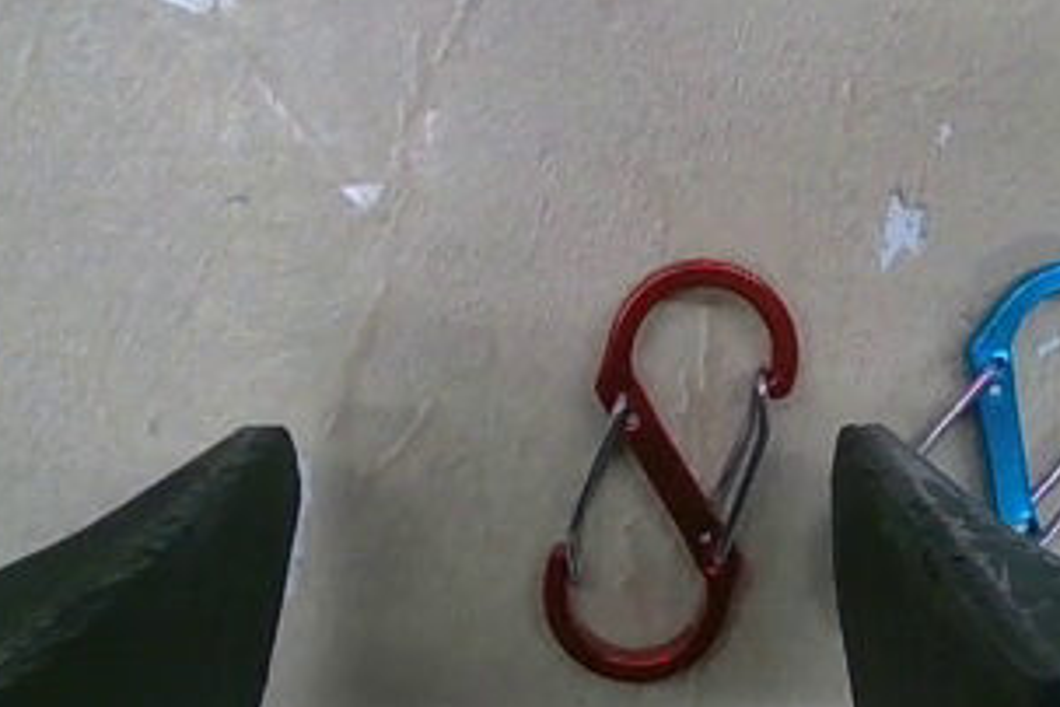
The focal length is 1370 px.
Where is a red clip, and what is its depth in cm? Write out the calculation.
Position in the image: (701, 516)
Edges: (612, 680), (727, 265)
Apparent span = sqrt((727 - 612)^2 + (680 - 265)^2) = 431 px
Real span: about 5.2 cm
Depth = focal length * real span / apparent span = 1370 * 5.2 / 431 = 16.5 cm
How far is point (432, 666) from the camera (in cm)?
16.5
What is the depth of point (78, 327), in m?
0.164
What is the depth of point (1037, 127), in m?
0.162
